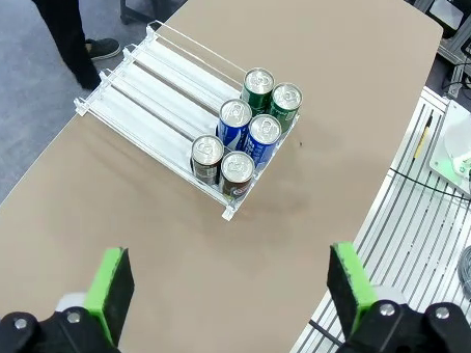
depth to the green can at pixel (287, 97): 61 centimetres
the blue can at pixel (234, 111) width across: 4 centimetres
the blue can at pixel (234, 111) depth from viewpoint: 59 centimetres
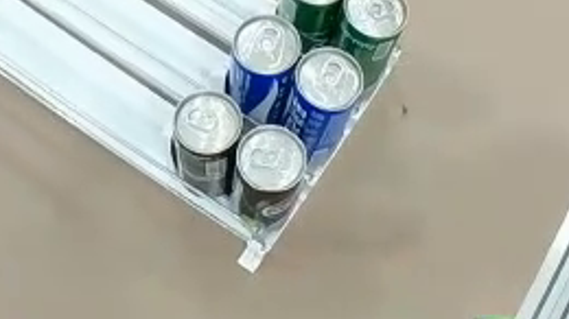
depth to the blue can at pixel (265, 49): 59 centimetres
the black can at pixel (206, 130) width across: 4 centimetres
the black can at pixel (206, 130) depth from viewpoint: 58 centimetres
